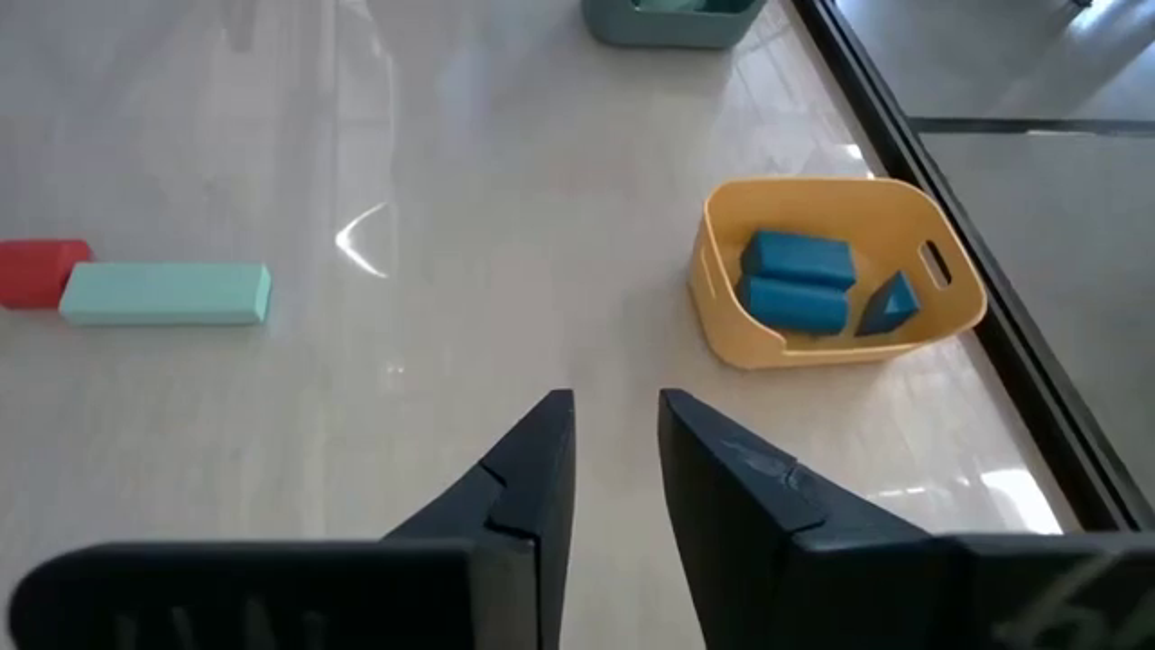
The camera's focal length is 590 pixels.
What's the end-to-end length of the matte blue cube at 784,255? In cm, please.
6.3
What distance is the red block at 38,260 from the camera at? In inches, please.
11.3
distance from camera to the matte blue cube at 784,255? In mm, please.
344
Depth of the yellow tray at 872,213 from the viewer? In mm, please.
364
